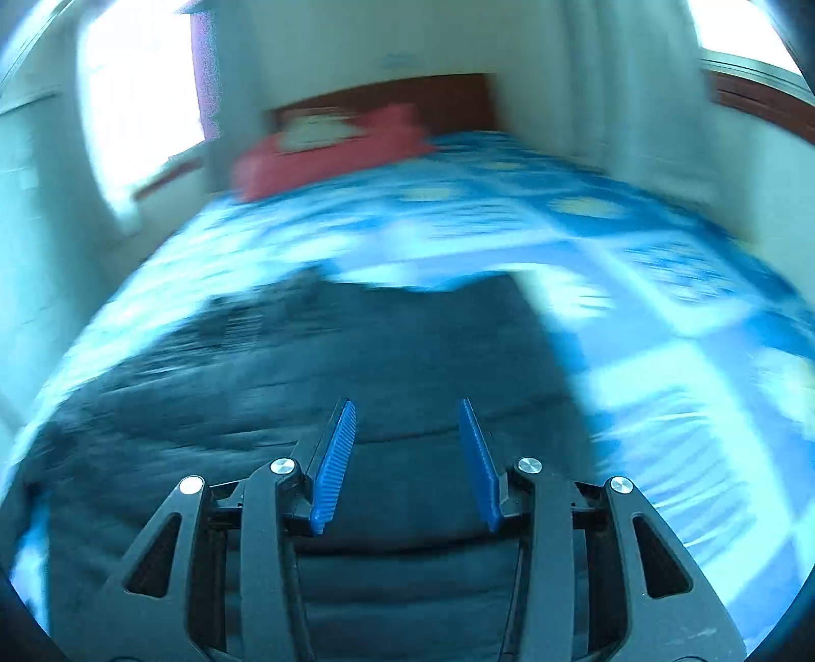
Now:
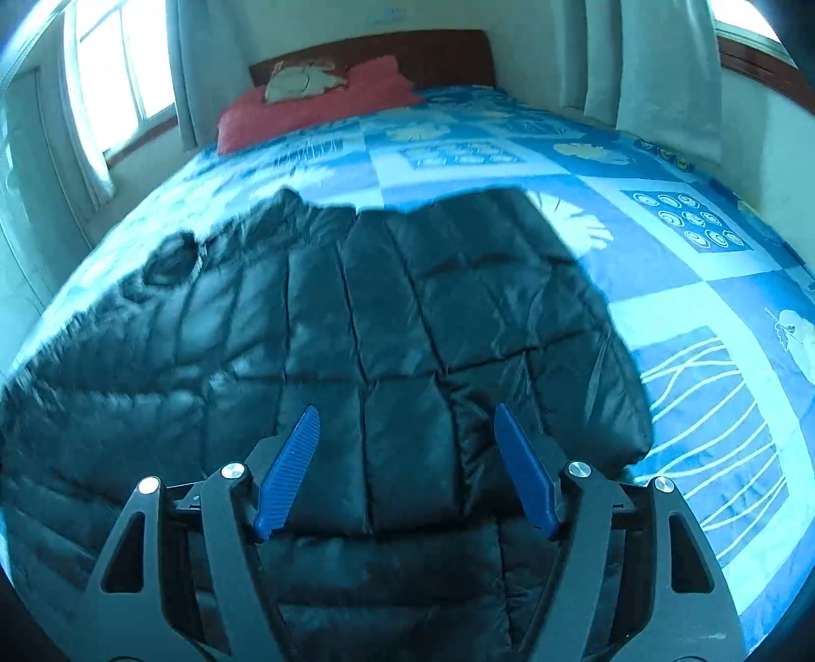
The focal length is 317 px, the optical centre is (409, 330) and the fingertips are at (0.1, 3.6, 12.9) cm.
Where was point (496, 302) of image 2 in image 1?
[489, 374]
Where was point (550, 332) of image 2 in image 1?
[531, 398]
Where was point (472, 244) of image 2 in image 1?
[471, 325]
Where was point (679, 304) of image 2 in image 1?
[655, 362]
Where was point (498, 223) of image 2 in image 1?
[494, 308]
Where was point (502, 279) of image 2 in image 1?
[494, 355]
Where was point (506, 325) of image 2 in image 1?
[495, 393]
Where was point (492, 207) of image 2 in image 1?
[490, 293]
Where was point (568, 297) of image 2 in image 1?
[546, 369]
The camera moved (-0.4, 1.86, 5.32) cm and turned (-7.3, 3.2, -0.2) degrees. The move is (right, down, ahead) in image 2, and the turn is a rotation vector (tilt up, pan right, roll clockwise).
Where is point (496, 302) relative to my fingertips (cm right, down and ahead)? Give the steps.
Same point in image 1: (489, 374)
Lens distortion: too large to triangulate
Estimated depth ≈ 15.6 cm
Right of the camera = (x - centre x) × depth / focal length = (496 - 409) × 15.6 / 317 = 4.3 cm
Down from the camera = (y - centre y) × depth / focal length = (302 - 330) × 15.6 / 317 = -1.4 cm
From the fingertips = (right, down, depth) - fingertips = (4.3, -1.4, 15.6) - (0.1, 3.6, 12.9) = (4.2, -5.0, 2.7) cm
Is that point where the fingertips would close? no
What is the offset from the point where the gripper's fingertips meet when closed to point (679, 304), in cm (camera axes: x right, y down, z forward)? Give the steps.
Same point in image 1: (655, 362)
Lens distortion: too large to triangulate
Estimated depth ≈ 16.8 cm
Right of the camera ≈ 19.9 cm
Down from the camera ≈ -1.9 cm
From the fingertips = (right, down, depth) - fingertips = (19.9, -1.9, 16.8) - (0.1, 3.6, 12.9) = (19.8, -5.5, 3.9) cm
Is that point where the fingertips would close? no
